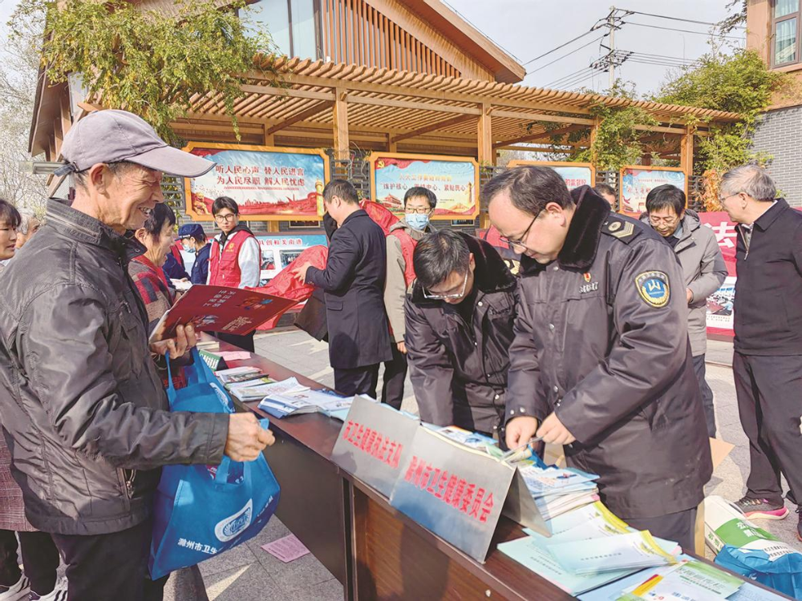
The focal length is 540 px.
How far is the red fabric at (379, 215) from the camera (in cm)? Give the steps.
Edge pixels: (362, 199), (390, 231)
Physical size ≈ 33.9 cm
Size in pixels = √((390 − 362)² + (231 − 199)²) = 43 px
Distance from the camera = focal length × physical size / size in pixels = 540 × 33.9 / 43 = 425.7 cm
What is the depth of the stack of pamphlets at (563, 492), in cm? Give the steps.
Edge pixels: (523, 477), (597, 477)
Physical size ≈ 19.4 cm
Size in pixels = 597 − 523 = 74 px
Distance from the camera = focal length × physical size / size in pixels = 540 × 19.4 / 74 = 141.6 cm
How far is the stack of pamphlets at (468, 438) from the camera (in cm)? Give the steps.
Edge pixels: (438, 431), (498, 446)
Physical size ≈ 18.0 cm
Size in pixels = √((498 − 438)² + (446 − 431)²) = 62 px
Distance from the camera = focal length × physical size / size in pixels = 540 × 18.0 / 62 = 156.8 cm
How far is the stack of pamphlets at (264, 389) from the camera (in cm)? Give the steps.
Edge pixels: (231, 394), (304, 386)
Physical size ≈ 37.3 cm
Size in pixels = √((304 − 231)² + (394 − 386)²) = 73 px
Distance from the camera = focal length × physical size / size in pixels = 540 × 37.3 / 73 = 275.9 cm
